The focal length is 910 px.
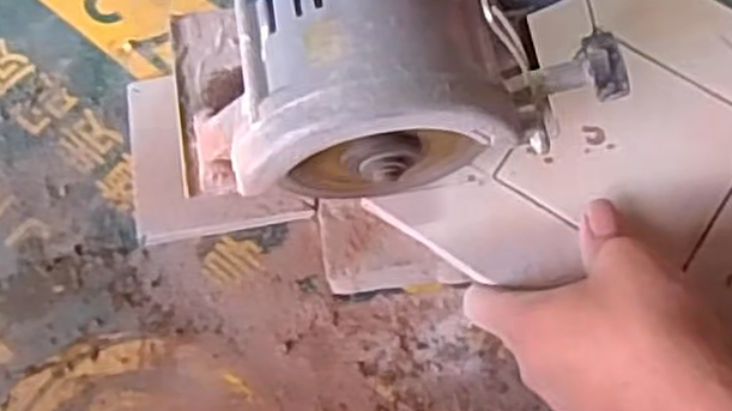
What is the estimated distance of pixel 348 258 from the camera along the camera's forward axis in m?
0.452

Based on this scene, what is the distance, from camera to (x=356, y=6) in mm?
352

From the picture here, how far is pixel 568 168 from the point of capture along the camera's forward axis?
448 millimetres

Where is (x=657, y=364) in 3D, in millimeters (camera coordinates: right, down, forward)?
(112, 61, 348)

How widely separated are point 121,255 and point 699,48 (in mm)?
328

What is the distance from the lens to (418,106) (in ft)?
1.122

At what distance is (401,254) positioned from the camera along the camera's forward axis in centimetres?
45.2

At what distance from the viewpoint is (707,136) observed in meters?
0.447

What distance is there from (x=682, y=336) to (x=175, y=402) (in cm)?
26.2

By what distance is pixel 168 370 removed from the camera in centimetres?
48.7

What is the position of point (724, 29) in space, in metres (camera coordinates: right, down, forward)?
(0.186, -0.091, 0.463)

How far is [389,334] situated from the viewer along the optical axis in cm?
48.4

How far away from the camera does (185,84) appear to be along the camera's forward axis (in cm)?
43.6

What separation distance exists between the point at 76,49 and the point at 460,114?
0.299 m

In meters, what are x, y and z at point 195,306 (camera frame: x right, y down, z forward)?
(-0.091, 0.054, 0.498)
